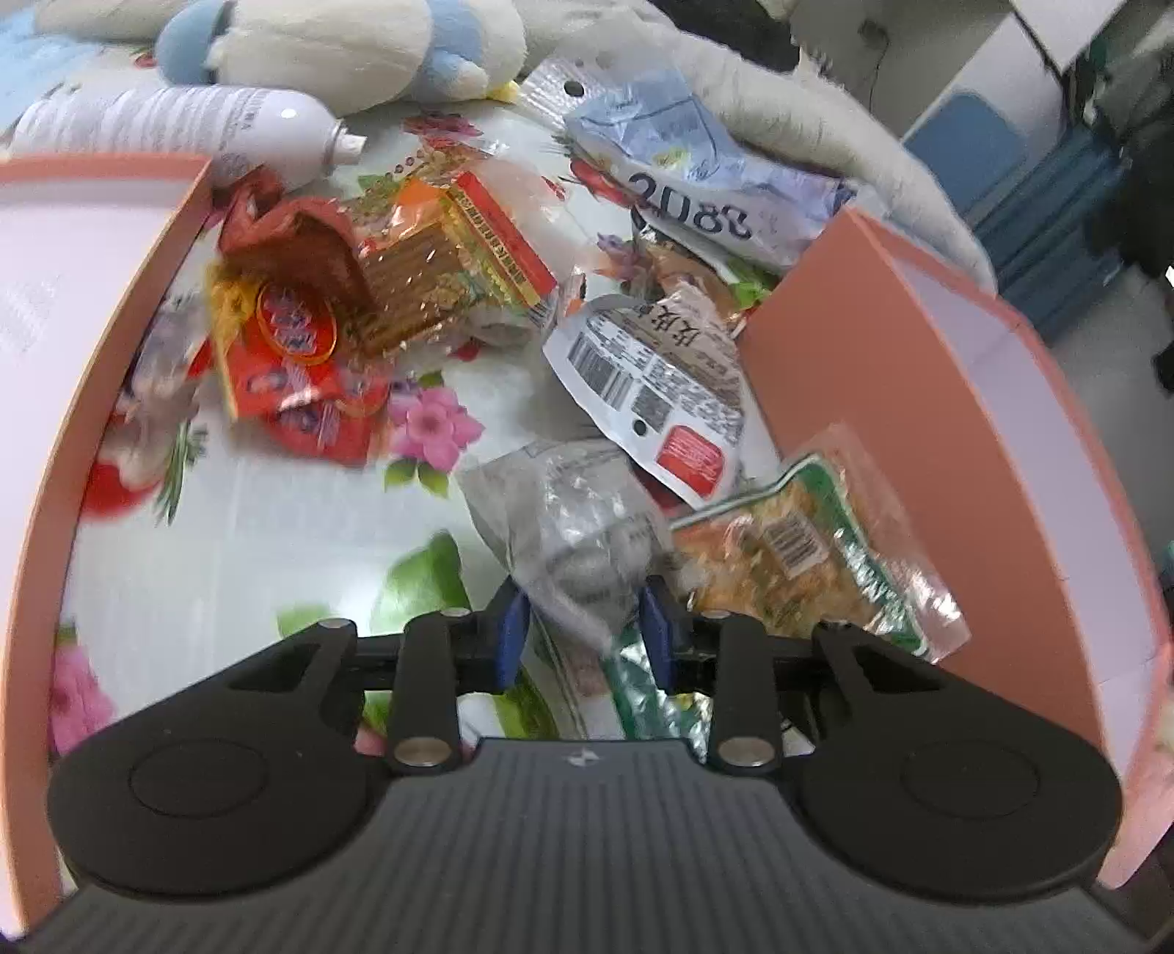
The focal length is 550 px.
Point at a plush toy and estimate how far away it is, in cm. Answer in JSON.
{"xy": [351, 38], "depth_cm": 20.9}
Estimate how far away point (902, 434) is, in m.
0.222
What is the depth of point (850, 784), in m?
0.050
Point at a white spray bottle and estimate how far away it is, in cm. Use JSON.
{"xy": [191, 128], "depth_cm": 18.1}
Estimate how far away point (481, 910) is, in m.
0.036
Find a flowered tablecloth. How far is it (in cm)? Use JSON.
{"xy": [241, 528], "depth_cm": 16.2}
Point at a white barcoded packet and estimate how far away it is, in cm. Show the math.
Position in the image: (651, 368)
Edges: (595, 300), (738, 466)
Span in the image = √((738 - 595)² + (466 - 300)²) = 219 px
True span ≈ 10.3 cm
Distance = focal length · true span / span in the image = 550 · 10.3 / 219 = 25.9 cm
